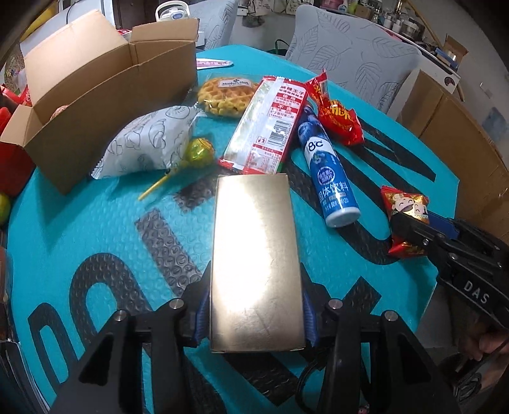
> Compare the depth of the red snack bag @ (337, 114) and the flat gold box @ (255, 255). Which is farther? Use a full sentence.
Comparing how far the red snack bag @ (337, 114) and the flat gold box @ (255, 255) are from the camera, the farther is the red snack bag.
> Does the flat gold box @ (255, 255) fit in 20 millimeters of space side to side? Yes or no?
No.
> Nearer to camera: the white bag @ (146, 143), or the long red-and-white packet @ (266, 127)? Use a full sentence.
In the depth comparison of the white bag @ (146, 143) and the long red-and-white packet @ (266, 127), the closer one is the white bag.
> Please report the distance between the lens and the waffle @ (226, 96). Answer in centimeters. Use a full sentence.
From the lens, the waffle @ (226, 96) is about 19.8 centimeters away.
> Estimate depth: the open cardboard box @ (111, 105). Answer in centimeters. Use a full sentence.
The camera is separated from the open cardboard box @ (111, 105) by 14.0 centimeters.
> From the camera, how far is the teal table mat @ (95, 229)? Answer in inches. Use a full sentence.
The teal table mat @ (95, 229) is at a depth of 5.4 inches.
